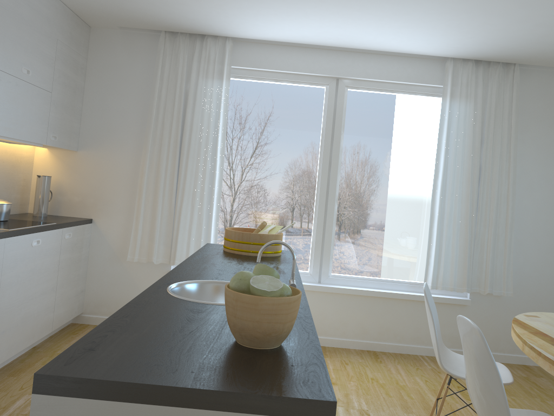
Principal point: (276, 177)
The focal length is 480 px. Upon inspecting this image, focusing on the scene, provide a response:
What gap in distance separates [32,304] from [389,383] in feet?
8.75

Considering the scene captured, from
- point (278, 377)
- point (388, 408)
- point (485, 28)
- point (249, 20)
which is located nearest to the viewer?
point (278, 377)

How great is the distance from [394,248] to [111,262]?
8.57 ft

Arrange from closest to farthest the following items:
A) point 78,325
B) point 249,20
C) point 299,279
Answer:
point 299,279 → point 249,20 → point 78,325

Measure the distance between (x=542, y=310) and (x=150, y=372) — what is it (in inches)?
172

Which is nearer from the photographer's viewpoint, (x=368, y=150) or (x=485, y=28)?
(x=485, y=28)

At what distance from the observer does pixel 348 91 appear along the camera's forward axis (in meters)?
4.50

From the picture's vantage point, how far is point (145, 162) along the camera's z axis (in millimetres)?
4307

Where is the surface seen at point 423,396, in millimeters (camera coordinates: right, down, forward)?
(1046, 1554, 3410)

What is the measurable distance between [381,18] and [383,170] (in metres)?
1.47

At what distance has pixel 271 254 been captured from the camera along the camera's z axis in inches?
116

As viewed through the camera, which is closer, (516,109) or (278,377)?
(278,377)

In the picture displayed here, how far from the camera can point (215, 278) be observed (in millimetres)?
2096

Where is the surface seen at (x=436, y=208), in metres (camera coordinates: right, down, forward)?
(1.44, 0.28, 4.32)

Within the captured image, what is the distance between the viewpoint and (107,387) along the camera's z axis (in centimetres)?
94

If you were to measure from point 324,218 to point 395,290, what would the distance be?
0.93 metres

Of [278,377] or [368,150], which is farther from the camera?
[368,150]

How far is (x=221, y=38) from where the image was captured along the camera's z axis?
14.3 feet

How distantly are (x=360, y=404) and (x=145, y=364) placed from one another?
2533 mm

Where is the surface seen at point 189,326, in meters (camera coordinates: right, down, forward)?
(-0.25, 0.42, 1.35)

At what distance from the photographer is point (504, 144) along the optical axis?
4.34m

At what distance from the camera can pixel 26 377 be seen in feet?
10.2

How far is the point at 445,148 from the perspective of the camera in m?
4.32
